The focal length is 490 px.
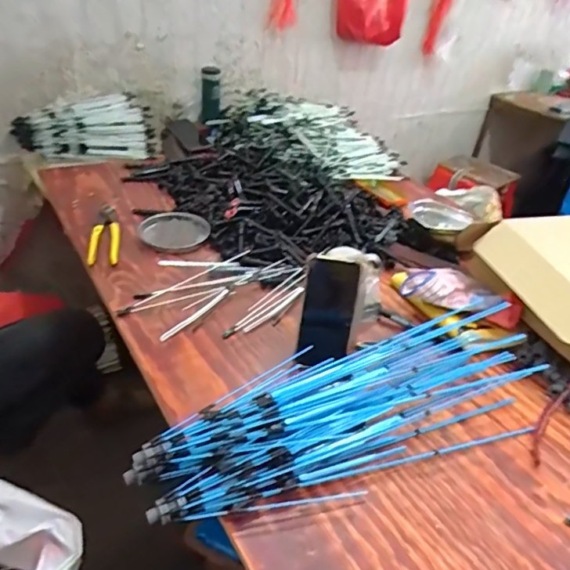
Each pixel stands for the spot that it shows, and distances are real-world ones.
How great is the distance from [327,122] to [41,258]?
93.4 cm

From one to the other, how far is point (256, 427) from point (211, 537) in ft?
2.274

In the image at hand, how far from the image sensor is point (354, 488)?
551mm

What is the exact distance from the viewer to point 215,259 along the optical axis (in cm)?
89.7

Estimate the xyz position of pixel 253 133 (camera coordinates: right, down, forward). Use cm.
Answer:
(-9.2, -44.1, 141.9)

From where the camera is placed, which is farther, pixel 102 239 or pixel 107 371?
pixel 107 371

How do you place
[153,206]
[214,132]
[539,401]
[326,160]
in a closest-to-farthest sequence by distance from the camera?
[539,401]
[153,206]
[326,160]
[214,132]

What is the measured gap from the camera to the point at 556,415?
672 mm

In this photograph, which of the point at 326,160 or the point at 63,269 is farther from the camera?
the point at 63,269

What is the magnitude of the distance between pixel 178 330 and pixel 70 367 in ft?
1.104

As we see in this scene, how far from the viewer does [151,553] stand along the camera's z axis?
1075mm

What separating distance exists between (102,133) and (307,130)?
0.528 meters

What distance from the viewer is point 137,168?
3.872 feet

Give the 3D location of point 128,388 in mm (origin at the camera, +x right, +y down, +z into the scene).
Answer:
(-461, 306, 1439)

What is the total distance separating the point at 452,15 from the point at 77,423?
193.2 cm

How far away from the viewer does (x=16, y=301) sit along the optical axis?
105.4cm

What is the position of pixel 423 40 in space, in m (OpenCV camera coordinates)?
(0.530, -0.938, 1.870)

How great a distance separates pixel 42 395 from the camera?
93.5cm

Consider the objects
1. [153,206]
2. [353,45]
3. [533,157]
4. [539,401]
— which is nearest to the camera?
[539,401]

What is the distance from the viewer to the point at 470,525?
52.9 centimetres

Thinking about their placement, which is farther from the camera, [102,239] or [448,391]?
[102,239]

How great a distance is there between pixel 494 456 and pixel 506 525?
3.67 inches

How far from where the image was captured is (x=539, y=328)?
2.398 ft
